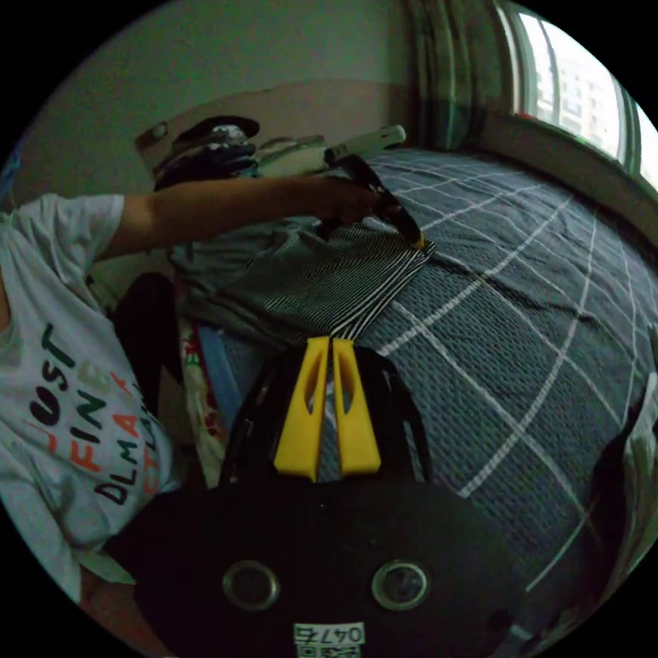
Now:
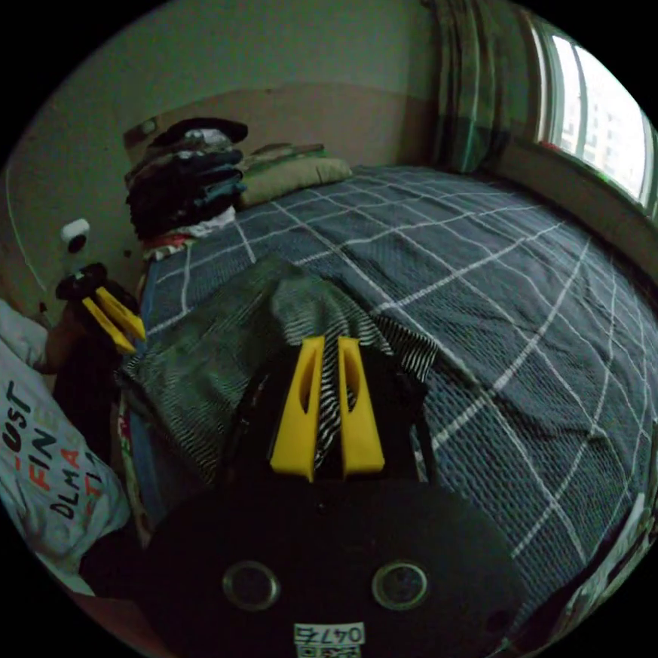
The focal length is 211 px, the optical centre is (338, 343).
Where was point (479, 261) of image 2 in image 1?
[464, 209]
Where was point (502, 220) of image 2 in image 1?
[485, 183]
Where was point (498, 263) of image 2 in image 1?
[480, 209]
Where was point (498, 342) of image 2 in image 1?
[483, 252]
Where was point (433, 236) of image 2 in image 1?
[425, 195]
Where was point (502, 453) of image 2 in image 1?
[501, 312]
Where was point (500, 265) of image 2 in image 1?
[482, 211]
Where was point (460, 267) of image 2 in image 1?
[448, 213]
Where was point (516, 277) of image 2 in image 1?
[496, 217]
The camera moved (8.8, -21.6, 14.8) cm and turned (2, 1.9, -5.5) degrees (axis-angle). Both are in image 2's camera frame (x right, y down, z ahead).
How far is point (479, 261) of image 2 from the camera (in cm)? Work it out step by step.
In image 1: (464, 209)
Lens distortion: too large to triangulate
Estimated depth ≈ 58.3 cm
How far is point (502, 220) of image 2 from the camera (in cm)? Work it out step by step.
In image 1: (485, 183)
Lens distortion: too large to triangulate
Estimated depth ≈ 81.5 cm
